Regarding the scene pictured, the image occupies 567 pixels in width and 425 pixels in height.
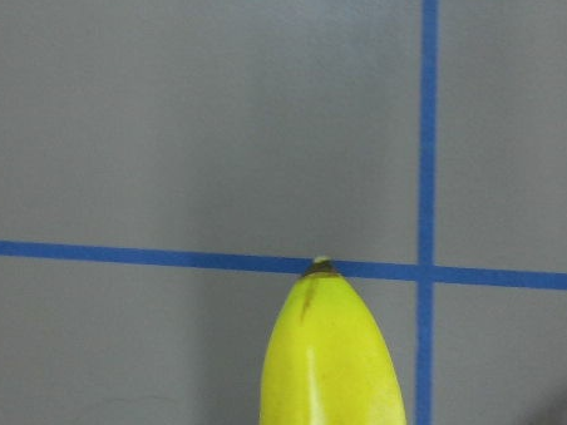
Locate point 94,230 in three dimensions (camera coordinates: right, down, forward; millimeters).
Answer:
(-129, 12, 396)

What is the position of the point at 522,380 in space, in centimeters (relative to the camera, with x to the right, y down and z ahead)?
(14.6, 10.3, 35.9)

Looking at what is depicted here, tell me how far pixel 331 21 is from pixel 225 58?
7.5 centimetres

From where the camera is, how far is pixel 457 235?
364 mm

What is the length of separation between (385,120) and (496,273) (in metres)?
0.12

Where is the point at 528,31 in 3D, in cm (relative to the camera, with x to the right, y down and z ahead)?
(15.5, -11.4, 35.9)

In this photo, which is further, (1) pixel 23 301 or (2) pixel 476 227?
(1) pixel 23 301

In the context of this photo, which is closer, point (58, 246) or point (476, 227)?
point (476, 227)

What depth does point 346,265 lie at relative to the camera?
0.37 metres

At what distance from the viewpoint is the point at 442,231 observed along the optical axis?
0.37m

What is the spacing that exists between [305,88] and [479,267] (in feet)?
0.52

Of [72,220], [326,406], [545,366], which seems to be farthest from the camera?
[72,220]

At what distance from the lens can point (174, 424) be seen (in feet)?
1.27

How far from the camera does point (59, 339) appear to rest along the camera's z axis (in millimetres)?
398

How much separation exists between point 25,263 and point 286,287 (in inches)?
7.17

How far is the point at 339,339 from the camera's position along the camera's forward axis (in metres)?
0.16

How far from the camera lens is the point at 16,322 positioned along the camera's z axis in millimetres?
402

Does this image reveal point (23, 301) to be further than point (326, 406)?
Yes

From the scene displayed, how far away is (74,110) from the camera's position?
39.8 cm

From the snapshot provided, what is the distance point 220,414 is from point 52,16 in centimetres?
29.6

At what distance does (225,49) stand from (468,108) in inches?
6.45

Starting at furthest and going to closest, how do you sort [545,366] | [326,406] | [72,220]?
[72,220]
[545,366]
[326,406]

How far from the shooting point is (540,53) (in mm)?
358
